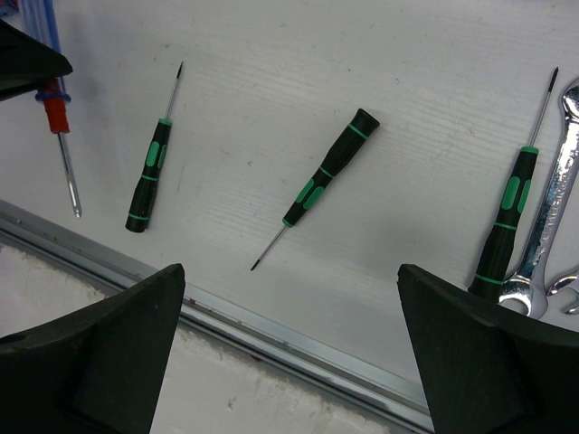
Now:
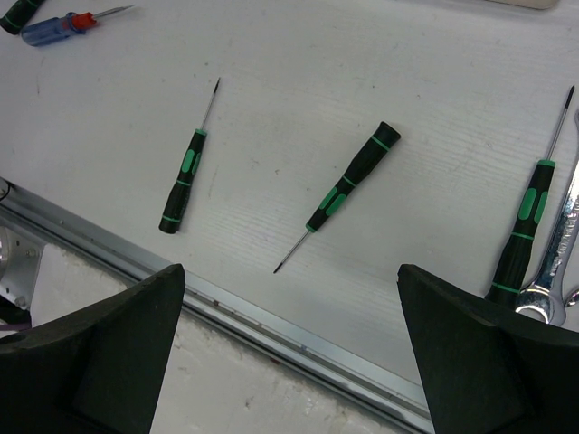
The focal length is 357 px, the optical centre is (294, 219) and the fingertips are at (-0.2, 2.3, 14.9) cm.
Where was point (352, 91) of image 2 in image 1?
[327, 75]
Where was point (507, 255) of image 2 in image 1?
[491, 246]
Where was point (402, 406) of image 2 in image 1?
[386, 397]
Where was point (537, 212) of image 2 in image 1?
[521, 202]
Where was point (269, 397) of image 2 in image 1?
[252, 396]
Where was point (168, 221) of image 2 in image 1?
[136, 219]
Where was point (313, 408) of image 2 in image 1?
[297, 405]
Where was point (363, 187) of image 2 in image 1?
[341, 178]
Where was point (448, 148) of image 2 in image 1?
[428, 135]
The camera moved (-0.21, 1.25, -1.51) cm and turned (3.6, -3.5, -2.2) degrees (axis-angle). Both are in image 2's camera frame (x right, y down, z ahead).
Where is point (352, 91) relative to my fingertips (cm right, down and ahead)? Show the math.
Same point in image 1: (327, 75)
Lens distortion: small
Without the rotation = (327, 75) rotated by (-3.6, 3.5, 2.2) degrees = (353, 101)
Disparity in y = 101 − 91 = 10 px
Pixels from centre = 101 − 219 = -118 px
Depth = (focal length × move down − pixels from centre × move ahead) ÷ disparity = (357 × 1.25 − (-118) × (-1.51)) ÷ 10 = (446.25 − 178.18) ÷ 10 = 268.07 ÷ 10 = 26.8 cm
Right of the camera = (x − centre x) × depth ÷ focal length = (352 − 294) × 26.8 ÷ 357 = 4.4 cm
Down from the camera = (y − centre y) × depth ÷ focal length = (91 − 219) × 26.8 ÷ 357 = -9.6 cm
From the fingertips = (right, down, depth) − fingertips = (4.4, -9.6, 26.8) − (-0.2, 2.3, 14.9) = (4.6, -11.9, 11.9) cm
Would closing now pinch that exact spot? no
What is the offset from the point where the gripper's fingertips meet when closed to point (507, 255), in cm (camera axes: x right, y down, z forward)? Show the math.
Same point in image 1: (491, 246)
Lens distortion: small
Without the rotation = (491, 246) rotated by (-3.6, 3.5, 2.2) degrees = (520, 278)
Disparity in y = 278 − 255 = 23 px
Pixels from centre = 278 − 219 = 59 px
Depth = (focal length × move down − pixels from centre × move ahead) ÷ disparity = (357 × 1.25 − 59 × (-1.51)) ÷ 23 = (446.25 − (-89.09)) ÷ 23 = 535.34 ÷ 23 = 23.3 cm
Right of the camera ≈ 14.1 cm
Down from the camera ≈ 2.4 cm
From the fingertips = (right, down, depth) − fingertips = (14.1, 2.4, 23.3) − (-0.2, 2.3, 14.9) = (14.3, 0.1, 8.4) cm
Would closing now pinch that exact spot? no
